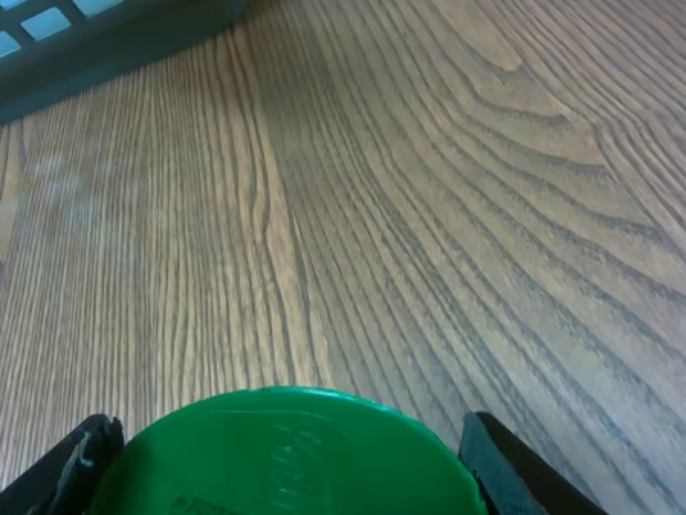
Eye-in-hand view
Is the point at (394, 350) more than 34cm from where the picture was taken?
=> no
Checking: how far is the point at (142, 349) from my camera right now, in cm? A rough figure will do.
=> 20
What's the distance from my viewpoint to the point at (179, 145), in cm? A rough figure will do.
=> 27
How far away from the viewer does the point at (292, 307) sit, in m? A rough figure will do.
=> 0.20
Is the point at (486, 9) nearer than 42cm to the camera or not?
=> yes
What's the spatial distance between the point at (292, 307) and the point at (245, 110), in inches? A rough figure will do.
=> 5
